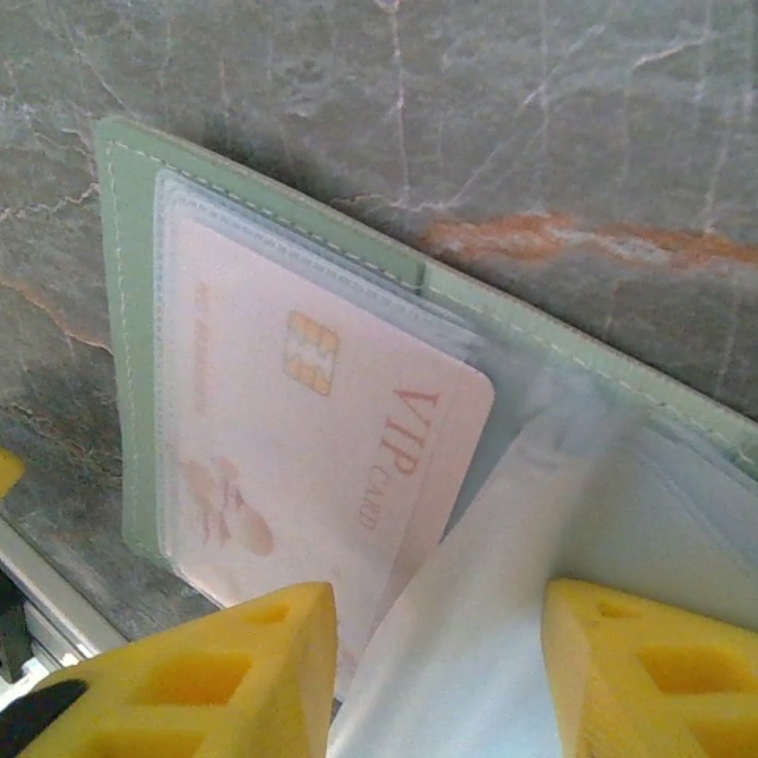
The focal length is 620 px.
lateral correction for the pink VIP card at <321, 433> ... left
